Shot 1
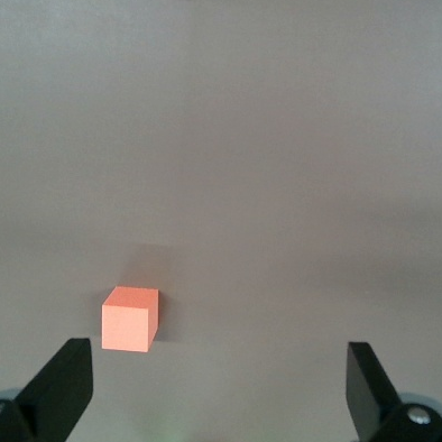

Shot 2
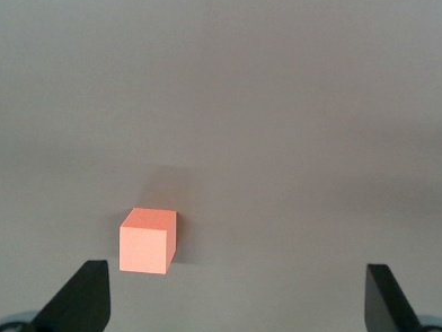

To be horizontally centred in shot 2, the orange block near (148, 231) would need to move right.
